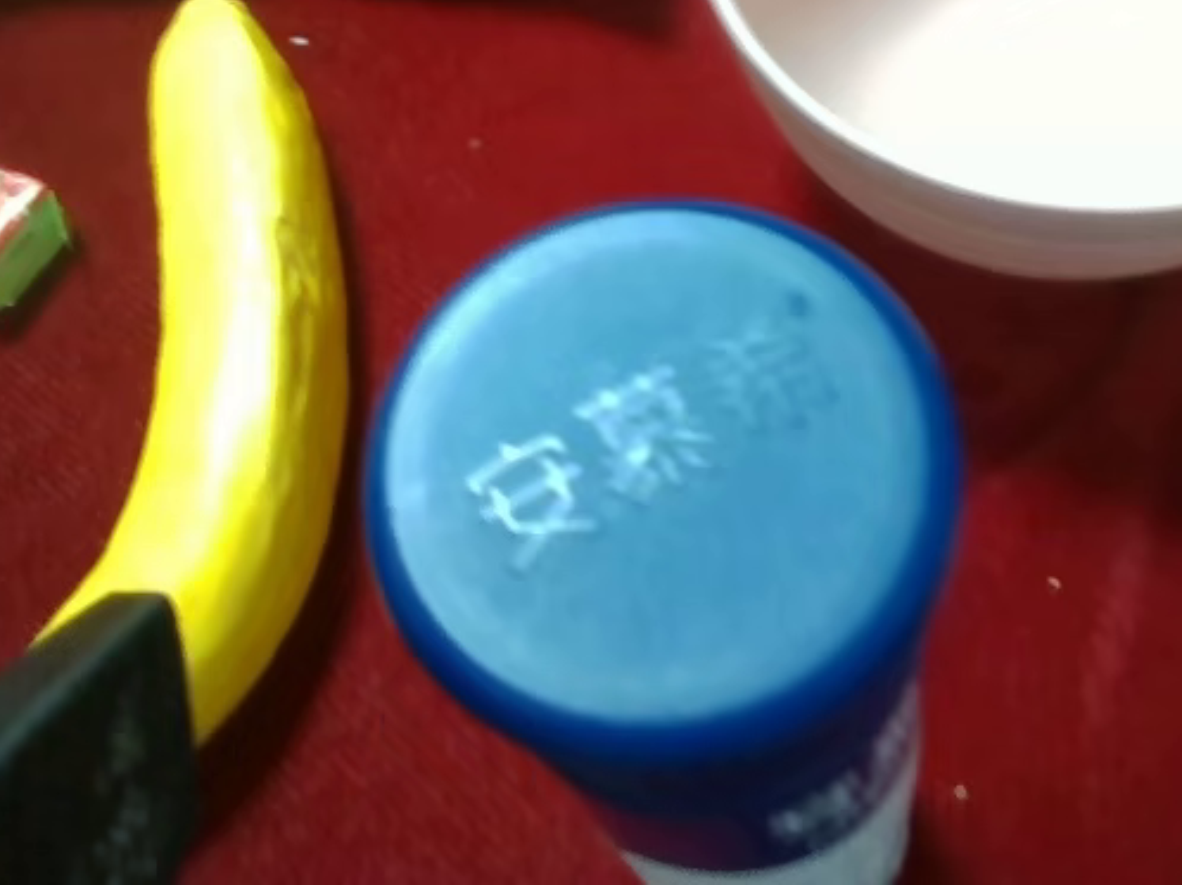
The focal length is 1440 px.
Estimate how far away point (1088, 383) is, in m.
0.293
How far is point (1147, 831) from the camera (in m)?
0.253
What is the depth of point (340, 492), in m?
0.297
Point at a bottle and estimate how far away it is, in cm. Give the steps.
Location: (665, 456)
Edges: (371, 544), (950, 544)
Size in the image = 950 - 371 = 579 px
Actual size: about 4.4 cm
Distance = focal length * actual size / size in the image = 1440 * 4.4 / 579 = 10.9 cm
